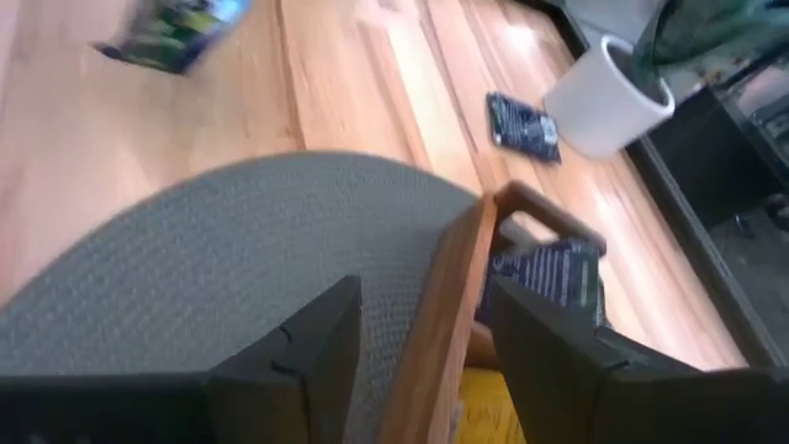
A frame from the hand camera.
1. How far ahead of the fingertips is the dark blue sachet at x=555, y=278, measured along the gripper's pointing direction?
7.6 centimeters.
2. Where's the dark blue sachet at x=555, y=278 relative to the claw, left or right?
Right.
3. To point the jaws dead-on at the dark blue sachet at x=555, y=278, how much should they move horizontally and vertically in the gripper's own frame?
6.8 centimeters right / 3.6 centimeters down.
